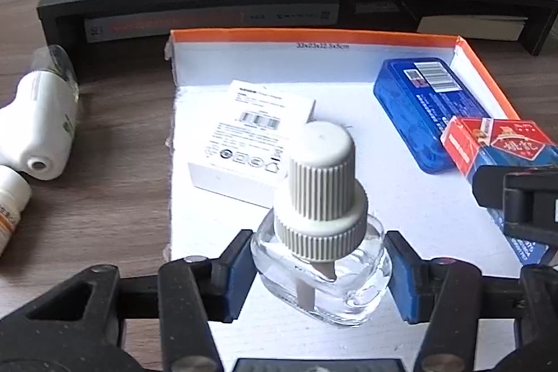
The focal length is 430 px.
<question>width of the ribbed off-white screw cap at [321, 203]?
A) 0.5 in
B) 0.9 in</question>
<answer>B) 0.9 in</answer>
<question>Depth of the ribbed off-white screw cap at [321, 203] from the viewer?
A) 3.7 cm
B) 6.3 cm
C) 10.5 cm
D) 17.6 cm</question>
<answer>C) 10.5 cm</answer>
